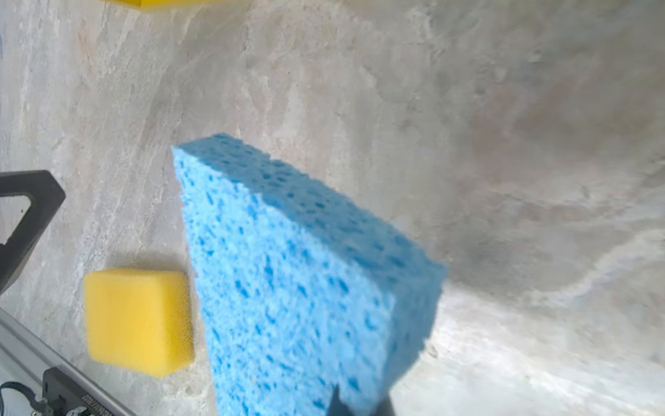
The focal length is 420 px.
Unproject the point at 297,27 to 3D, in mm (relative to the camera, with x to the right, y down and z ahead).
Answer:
(-23, -109, 263)

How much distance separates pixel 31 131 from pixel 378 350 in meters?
0.552

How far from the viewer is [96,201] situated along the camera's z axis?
42.3 cm

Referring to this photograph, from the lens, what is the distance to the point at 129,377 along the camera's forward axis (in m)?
0.411

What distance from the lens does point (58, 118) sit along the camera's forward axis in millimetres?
455

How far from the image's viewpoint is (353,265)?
73mm

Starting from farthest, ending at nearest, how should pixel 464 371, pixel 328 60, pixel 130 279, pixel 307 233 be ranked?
pixel 130 279 > pixel 328 60 > pixel 464 371 > pixel 307 233

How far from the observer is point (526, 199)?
0.195 metres

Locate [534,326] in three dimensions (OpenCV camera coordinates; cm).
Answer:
(9.6, 5.2, 20.0)

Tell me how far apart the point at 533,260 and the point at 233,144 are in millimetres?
151

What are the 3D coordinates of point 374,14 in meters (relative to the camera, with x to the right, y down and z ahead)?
(0.024, -0.104, 0.231)

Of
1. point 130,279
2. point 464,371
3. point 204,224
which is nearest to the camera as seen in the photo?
point 204,224

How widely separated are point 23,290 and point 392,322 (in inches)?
23.62

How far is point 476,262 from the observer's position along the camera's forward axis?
21.3 centimetres

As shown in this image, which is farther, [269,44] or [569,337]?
[269,44]

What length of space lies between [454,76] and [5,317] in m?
0.621

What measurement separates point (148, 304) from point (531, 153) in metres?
0.290

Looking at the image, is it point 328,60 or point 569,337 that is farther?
point 328,60

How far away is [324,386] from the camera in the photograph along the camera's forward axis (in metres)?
0.092

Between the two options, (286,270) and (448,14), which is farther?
(448,14)

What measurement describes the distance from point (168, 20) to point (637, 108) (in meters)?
0.327

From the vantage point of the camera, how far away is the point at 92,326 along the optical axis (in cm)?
39.0

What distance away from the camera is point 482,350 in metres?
0.216
